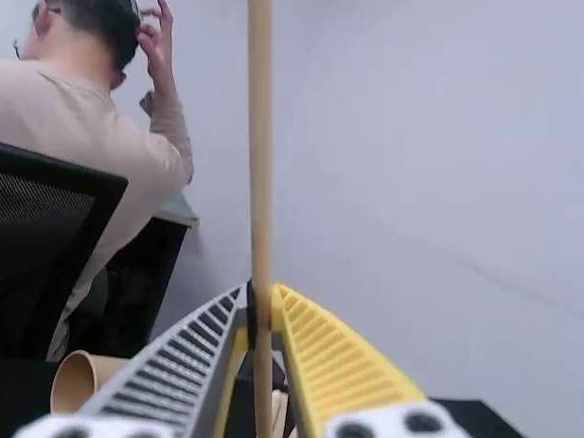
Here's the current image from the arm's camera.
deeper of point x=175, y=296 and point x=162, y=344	Point x=175, y=296
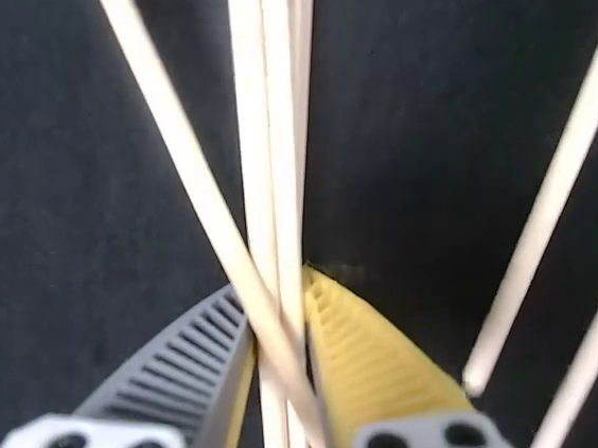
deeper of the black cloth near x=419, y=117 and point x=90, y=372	Point x=90, y=372
